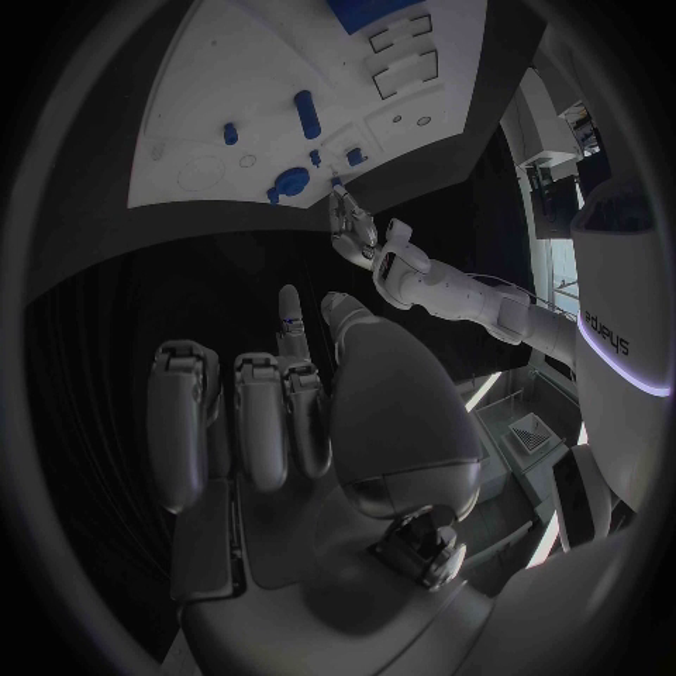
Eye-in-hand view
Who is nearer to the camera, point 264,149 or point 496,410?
point 264,149
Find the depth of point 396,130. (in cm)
21.6 centimeters
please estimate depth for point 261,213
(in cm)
37.0 centimeters
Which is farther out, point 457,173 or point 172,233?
point 457,173
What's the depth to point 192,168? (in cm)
15.2 centimeters
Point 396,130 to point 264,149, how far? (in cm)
19.8 centimeters
